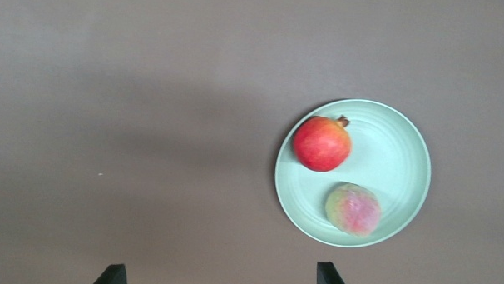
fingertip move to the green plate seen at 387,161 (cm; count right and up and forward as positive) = 23.3, 0.6, 32.3
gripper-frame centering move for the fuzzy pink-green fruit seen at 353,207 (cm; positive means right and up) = 16.4, -5.0
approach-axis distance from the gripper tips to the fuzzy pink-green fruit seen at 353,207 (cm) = 27.1
